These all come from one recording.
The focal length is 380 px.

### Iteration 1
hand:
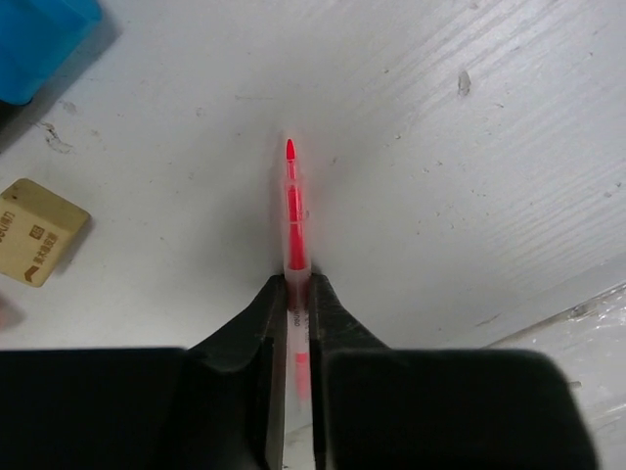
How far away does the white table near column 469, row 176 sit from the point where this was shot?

4.8 inches

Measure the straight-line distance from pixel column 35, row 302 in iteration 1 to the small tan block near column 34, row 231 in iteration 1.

2.1 inches


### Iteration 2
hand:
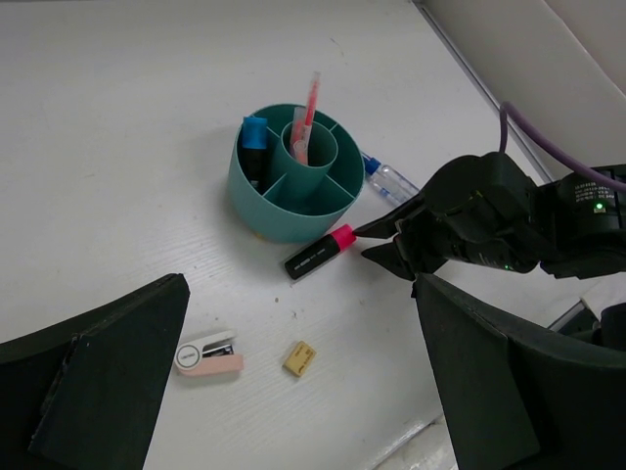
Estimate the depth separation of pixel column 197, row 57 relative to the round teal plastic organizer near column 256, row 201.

6.3 inches


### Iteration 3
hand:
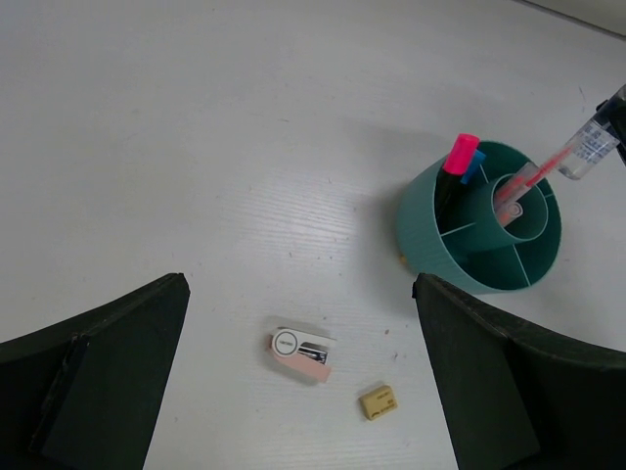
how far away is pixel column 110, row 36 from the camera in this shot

15.0 inches

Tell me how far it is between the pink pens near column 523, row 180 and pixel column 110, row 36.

16.6 inches

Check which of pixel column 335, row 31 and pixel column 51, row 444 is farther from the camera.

Pixel column 335, row 31

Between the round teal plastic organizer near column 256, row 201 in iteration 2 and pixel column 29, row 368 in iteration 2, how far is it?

12.7 inches

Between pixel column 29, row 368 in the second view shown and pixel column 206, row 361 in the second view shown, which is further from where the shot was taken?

Pixel column 206, row 361 in the second view shown

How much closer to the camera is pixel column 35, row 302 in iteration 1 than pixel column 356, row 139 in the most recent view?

11.2 inches

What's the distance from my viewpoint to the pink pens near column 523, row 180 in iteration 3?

13.2 inches

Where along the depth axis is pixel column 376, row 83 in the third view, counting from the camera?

18.1 inches

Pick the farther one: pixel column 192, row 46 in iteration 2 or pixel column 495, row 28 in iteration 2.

Pixel column 495, row 28 in iteration 2

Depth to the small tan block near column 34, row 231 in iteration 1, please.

4.6 inches

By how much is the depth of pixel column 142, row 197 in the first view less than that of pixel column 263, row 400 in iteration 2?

10.5 inches

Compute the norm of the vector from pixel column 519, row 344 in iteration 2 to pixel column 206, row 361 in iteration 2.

13.3 inches

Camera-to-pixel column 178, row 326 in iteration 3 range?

5.5 inches

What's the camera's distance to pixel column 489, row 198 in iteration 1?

5.0 inches

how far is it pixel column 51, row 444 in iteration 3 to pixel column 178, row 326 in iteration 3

2.6 inches

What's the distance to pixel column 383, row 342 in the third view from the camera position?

15.8 inches

